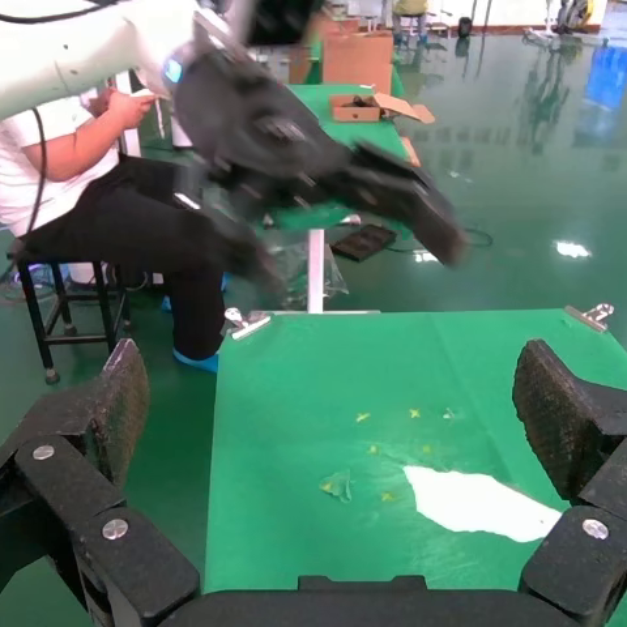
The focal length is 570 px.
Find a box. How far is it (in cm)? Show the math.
Position in the image: (358, 52)
Opposite edges: (323, 58), (391, 62)
Size in pixels = √((391 - 323)² + (62 - 58)²) = 68 px
True size ≈ 38.1 cm
Depth = focal length · true size / size in pixels = 570 · 38.1 / 68 = 319.4 cm
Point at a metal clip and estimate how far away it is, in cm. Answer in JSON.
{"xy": [593, 320], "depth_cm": 90.0}
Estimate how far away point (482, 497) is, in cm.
61.8
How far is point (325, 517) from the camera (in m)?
0.598
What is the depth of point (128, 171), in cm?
170.4
